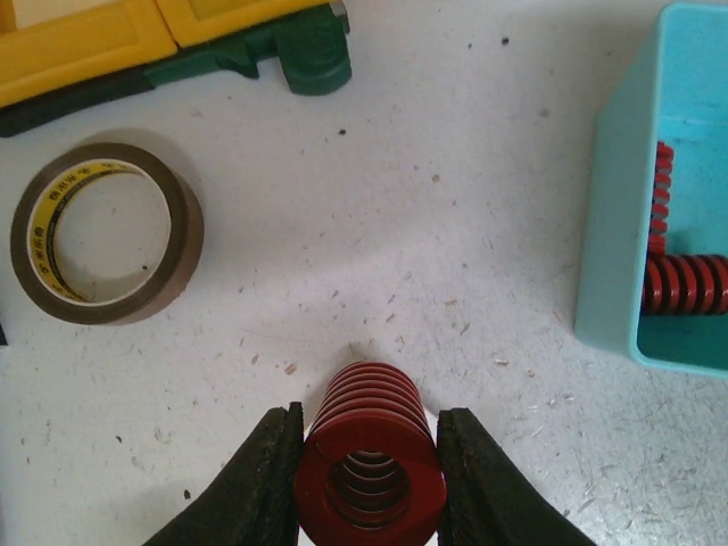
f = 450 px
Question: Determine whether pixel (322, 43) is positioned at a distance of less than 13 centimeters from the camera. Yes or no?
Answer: no

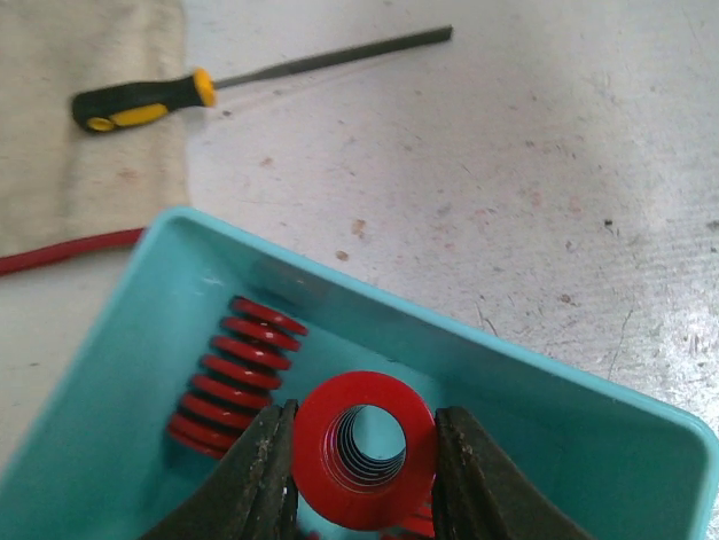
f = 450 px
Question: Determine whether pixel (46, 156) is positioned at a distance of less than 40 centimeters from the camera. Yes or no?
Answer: yes

